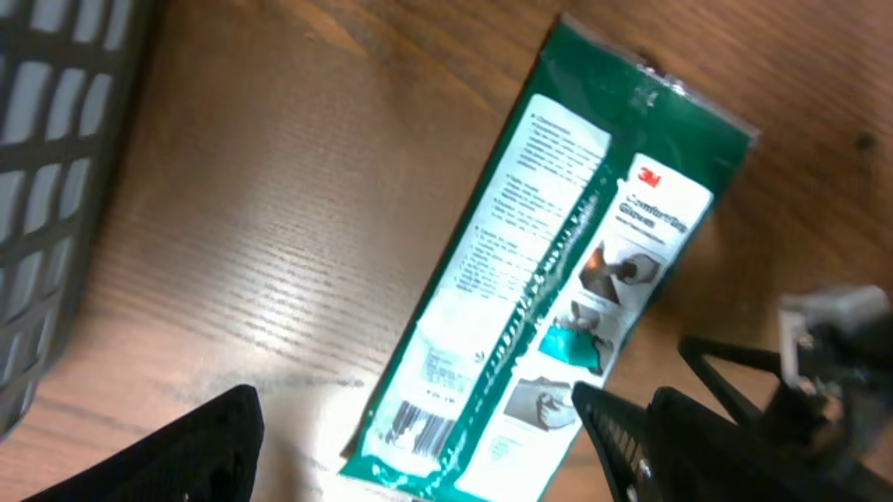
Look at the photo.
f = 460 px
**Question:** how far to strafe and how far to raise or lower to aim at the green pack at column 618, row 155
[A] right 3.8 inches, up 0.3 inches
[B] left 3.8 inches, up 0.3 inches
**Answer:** A

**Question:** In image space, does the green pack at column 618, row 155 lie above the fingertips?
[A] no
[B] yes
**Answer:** B

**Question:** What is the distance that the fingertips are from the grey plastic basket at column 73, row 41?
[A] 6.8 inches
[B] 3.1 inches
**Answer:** A

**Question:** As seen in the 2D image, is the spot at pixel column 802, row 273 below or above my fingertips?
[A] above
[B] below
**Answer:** A

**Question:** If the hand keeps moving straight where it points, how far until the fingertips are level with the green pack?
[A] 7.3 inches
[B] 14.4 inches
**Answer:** A

